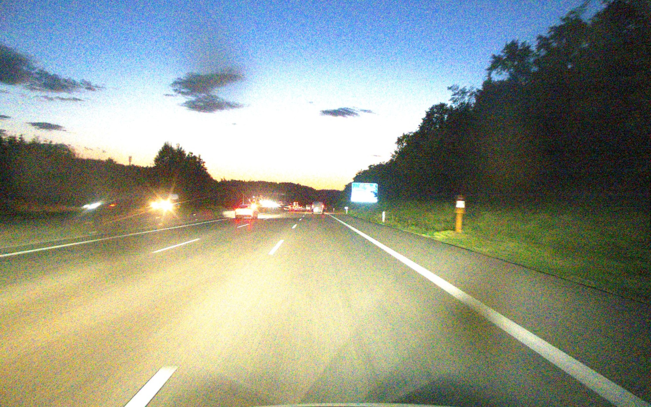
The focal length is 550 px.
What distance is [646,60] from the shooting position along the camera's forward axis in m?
21.0

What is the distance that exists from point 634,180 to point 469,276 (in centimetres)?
1196

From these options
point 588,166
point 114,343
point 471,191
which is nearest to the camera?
point 114,343

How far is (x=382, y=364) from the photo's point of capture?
17.1 feet

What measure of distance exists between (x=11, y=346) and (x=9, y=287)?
4532 millimetres

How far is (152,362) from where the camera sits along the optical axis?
5.13 m

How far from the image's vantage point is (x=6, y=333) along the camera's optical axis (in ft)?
20.5

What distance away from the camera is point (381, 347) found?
5778 mm

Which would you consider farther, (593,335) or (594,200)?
(594,200)

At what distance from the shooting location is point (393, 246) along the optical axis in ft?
64.7

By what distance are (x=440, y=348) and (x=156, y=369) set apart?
9.61ft

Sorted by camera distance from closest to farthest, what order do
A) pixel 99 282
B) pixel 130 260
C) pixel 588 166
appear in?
pixel 99 282
pixel 130 260
pixel 588 166

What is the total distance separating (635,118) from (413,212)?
33.6m

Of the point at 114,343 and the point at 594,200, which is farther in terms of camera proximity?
the point at 594,200

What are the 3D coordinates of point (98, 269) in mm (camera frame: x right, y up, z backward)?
(-5135, -1459, -12108)

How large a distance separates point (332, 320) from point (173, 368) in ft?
8.44

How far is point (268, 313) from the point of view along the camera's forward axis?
7.58m

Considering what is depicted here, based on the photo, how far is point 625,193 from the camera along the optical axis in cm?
2027

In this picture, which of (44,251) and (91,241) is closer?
(44,251)

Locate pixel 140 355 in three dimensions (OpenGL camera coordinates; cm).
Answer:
(-189, -147, -543)

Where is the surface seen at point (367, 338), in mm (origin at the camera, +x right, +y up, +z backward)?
(414, -1492, -6186)

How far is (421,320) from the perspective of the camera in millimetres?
7205

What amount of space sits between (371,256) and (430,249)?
3.67m
